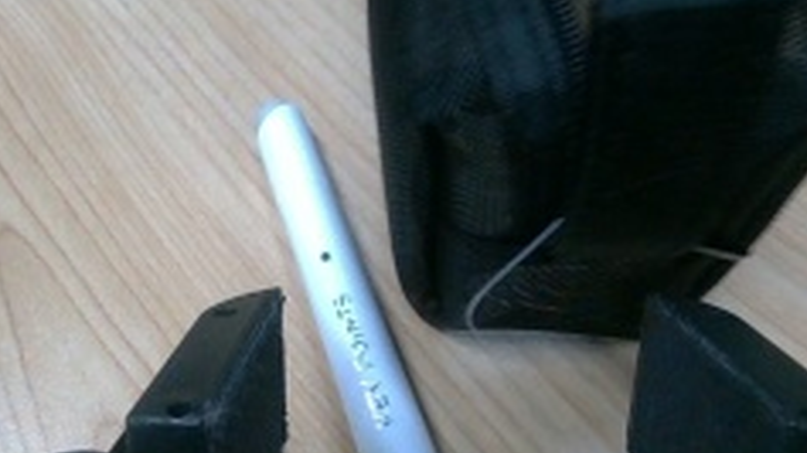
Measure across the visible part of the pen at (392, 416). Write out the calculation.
Actual span ≈ 1.2 cm
Edges: (352, 432), (416, 408)
Span in pixels = √((416 − 352)² + (432 − 408)²) = 68 px
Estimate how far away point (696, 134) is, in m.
0.083
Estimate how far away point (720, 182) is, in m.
0.089
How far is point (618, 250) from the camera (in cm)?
10.0
